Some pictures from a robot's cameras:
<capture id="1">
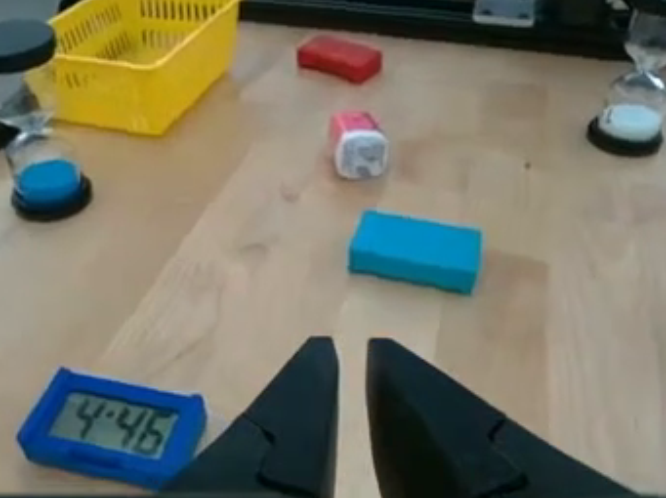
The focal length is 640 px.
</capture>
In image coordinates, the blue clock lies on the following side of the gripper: left.
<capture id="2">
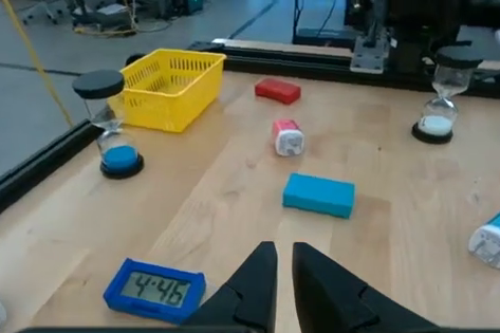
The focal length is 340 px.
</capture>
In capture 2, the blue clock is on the left.
